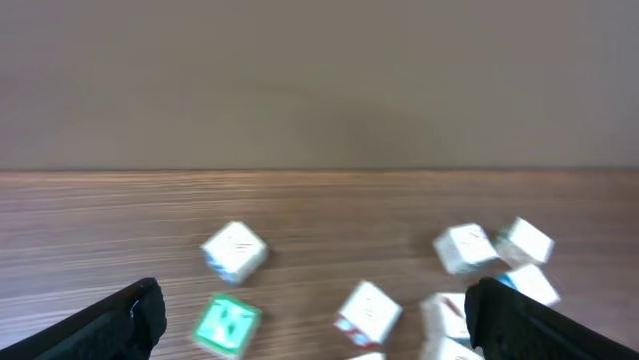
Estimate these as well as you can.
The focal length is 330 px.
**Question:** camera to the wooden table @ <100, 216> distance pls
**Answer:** 25.6 centimetres.

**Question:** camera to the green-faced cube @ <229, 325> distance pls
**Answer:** 20.0 centimetres.

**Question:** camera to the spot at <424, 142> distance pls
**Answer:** 31.5 centimetres.

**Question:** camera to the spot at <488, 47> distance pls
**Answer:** 23.1 centimetres.

